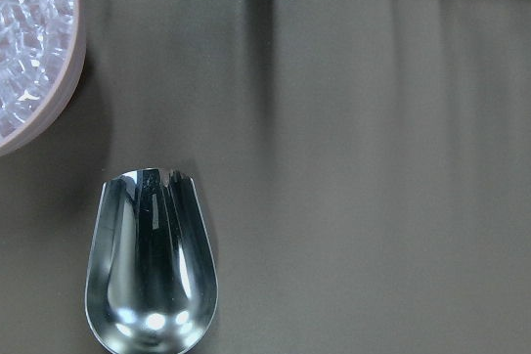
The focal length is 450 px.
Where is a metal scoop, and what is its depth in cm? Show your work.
Position in the image: (152, 277)
Endpoints: (85, 304), (215, 304)
Size in pixels = 215 - 85 = 130 px
Physical size: about 9.7 cm
Depth = focal length * physical size / size in pixels = 450 * 9.7 / 130 = 33.6 cm
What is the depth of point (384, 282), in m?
0.38
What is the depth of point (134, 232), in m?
0.35
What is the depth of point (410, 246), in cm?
38.2
